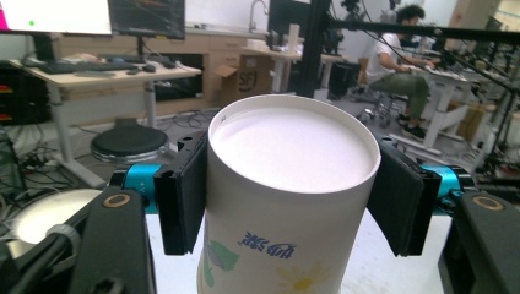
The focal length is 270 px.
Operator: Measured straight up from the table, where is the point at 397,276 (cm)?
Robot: 0.0 centimetres.
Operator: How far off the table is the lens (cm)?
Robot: 29.9 centimetres.
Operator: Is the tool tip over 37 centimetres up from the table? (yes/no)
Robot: No.
